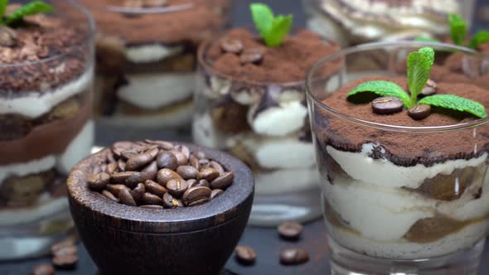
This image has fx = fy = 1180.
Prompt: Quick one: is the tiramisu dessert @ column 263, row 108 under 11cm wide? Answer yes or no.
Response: yes

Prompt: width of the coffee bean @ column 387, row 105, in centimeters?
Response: 0.7cm

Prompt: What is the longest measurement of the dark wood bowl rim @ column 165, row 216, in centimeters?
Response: 7.2cm

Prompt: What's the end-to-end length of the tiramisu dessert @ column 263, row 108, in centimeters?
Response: 10.0cm

